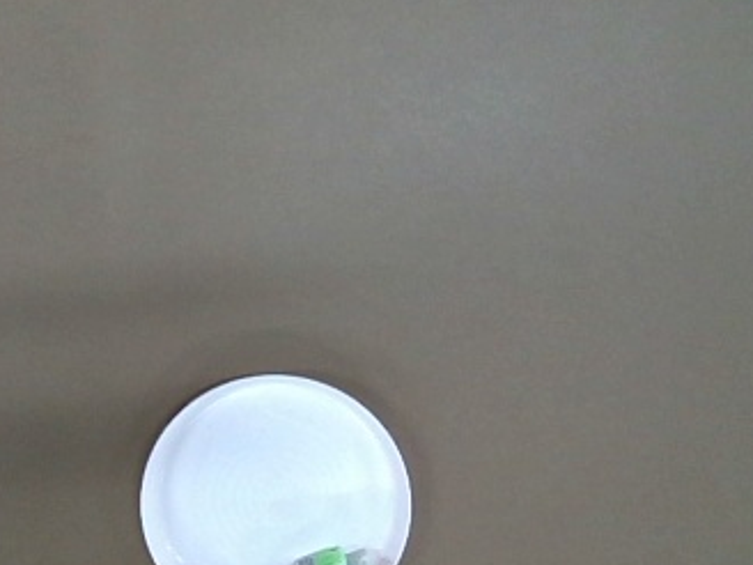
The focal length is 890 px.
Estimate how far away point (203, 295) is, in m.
0.605
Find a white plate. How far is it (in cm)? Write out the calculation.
Position in the image: (249, 474)
Opposite edges: (141, 506), (412, 506)
Size in pixels = 412 - 141 = 271 px
Actual size ≈ 18.5 cm
Depth = focal length * actual size / size in pixels = 890 * 18.5 / 271 = 60.8 cm
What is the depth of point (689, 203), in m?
0.592
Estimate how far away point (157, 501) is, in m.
0.610
